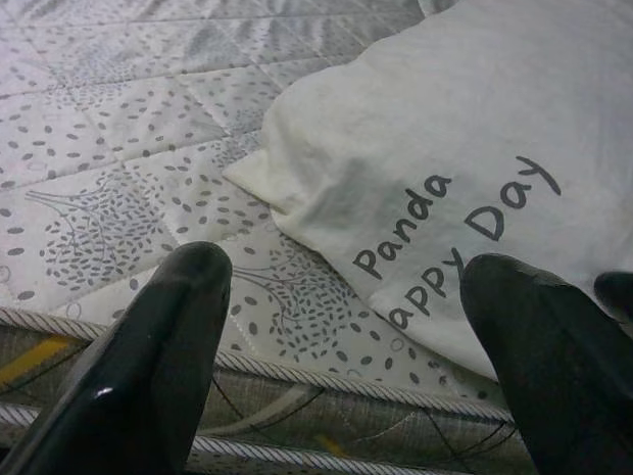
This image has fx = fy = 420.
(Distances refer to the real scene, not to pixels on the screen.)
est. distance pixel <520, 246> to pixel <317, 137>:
16 cm.
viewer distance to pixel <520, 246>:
26 cm.
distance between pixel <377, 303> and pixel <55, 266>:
22 cm.
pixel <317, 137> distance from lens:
31 cm.
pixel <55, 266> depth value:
27 cm.
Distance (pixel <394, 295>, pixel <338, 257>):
5 cm.
